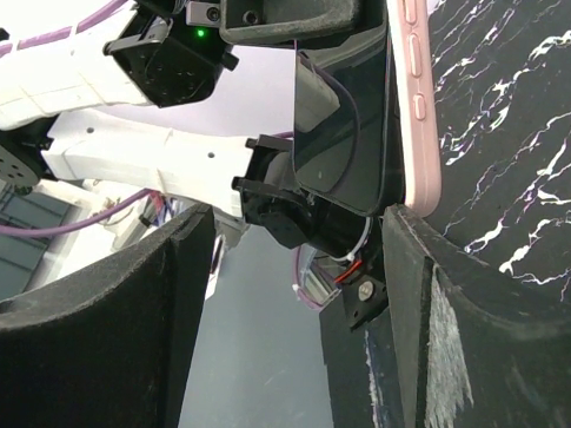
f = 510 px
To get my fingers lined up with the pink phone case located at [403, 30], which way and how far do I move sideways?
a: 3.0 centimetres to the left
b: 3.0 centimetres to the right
b
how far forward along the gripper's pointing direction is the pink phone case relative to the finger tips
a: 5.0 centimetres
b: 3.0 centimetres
b
